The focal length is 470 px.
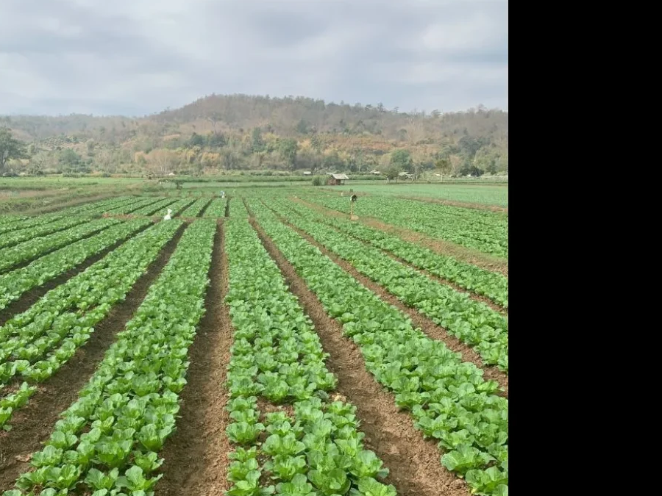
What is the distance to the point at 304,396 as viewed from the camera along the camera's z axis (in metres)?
6.89

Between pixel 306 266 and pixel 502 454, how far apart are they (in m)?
11.7

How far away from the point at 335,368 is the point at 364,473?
338 centimetres

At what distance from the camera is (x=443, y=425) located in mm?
6038

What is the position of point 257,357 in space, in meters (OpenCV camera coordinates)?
(-1.29, 1.91, 8.19)

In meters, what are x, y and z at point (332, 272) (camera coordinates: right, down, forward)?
(0.06, 0.79, 15.25)

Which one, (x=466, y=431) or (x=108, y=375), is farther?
(x=108, y=375)

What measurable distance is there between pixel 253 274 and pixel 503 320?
25.8 ft

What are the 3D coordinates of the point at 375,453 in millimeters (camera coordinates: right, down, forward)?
(554, 2577, 5934)

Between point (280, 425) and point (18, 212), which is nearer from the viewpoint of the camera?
point (280, 425)

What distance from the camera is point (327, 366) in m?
8.51

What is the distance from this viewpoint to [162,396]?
6.74m

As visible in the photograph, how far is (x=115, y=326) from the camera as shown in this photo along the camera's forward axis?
10.9m

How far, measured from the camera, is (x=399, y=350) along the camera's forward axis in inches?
331

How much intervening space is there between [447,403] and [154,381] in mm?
4358

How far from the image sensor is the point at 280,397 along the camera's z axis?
6.95m

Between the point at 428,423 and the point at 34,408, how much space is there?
5828 millimetres

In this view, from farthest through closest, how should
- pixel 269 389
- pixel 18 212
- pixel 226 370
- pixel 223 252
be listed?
pixel 18 212, pixel 223 252, pixel 226 370, pixel 269 389

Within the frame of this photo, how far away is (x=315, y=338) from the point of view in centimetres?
901

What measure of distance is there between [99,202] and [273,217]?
2353cm

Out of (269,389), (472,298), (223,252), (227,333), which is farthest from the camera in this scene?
(223,252)

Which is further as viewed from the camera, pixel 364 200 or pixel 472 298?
pixel 364 200

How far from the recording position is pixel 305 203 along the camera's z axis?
159 ft
